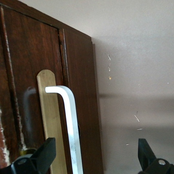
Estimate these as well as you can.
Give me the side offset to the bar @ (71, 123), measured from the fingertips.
Left by 2.9 cm.

